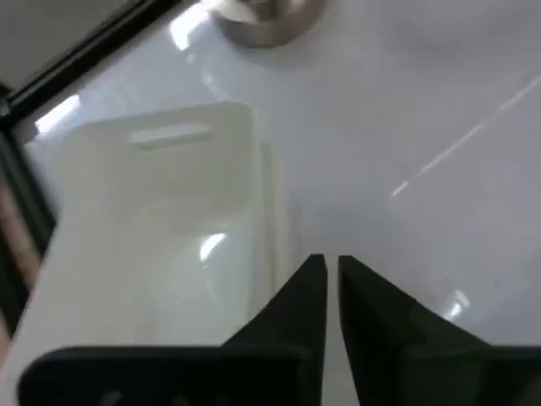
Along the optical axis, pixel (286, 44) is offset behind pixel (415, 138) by 57 mm.
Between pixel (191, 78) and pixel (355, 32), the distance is 178 mm.
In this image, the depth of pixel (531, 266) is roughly 274 mm.
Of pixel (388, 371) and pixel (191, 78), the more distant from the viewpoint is pixel (191, 78).
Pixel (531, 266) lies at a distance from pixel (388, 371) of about 285 mm.
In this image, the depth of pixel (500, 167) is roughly 297 mm.
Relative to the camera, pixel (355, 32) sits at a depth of 363 mm.
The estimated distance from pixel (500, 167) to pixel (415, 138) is 76 mm.
